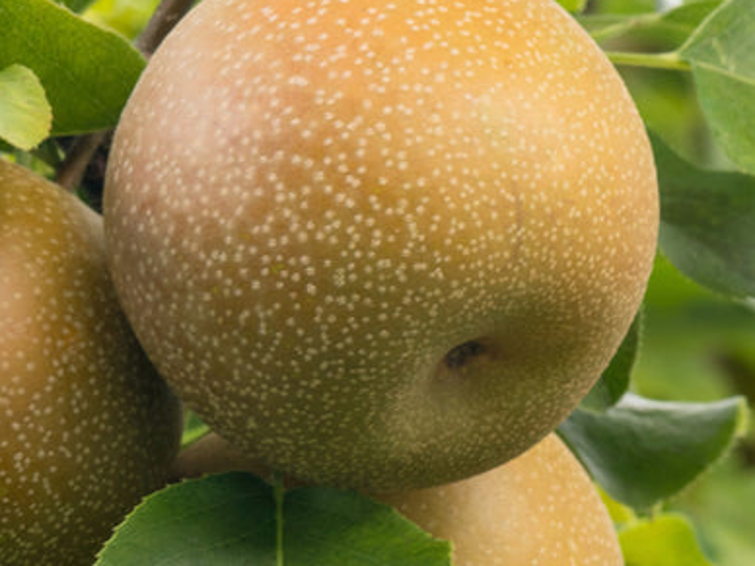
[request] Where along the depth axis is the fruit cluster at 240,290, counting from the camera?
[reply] About 32.8 cm.
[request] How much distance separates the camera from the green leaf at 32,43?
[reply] About 36.6 cm.
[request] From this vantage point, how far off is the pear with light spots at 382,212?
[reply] About 31.9 cm.
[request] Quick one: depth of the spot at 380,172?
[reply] About 31.9 cm.
